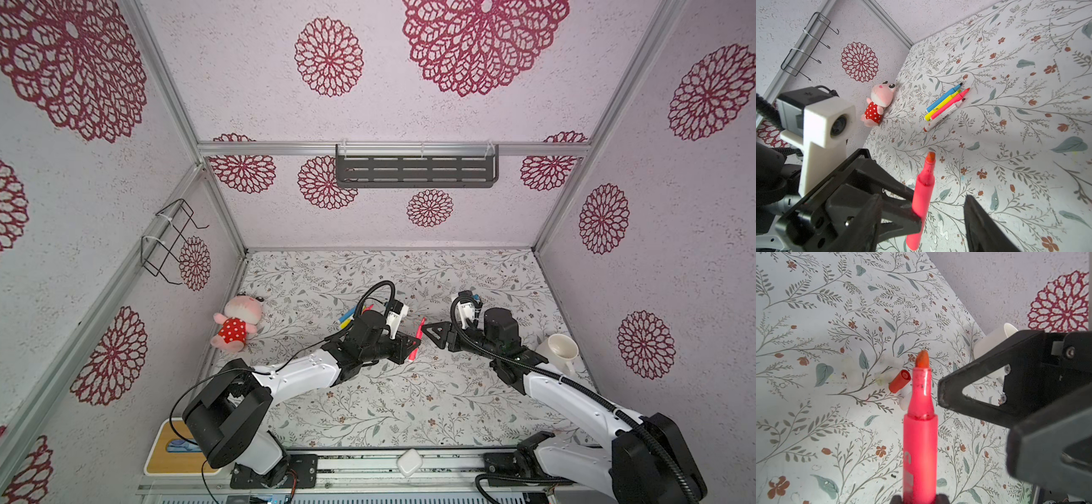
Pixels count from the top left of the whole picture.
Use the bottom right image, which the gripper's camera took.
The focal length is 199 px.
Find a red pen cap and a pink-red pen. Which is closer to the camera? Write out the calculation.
Red pen cap: pixel (900, 380), depth: about 27.7 cm
Pink-red pen: pixel (919, 446), depth: about 8.3 cm
Depths: 8.3 < 27.7
Closer: pink-red pen
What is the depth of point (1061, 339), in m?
0.133
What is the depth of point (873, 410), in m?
0.265
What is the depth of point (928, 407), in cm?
8.4
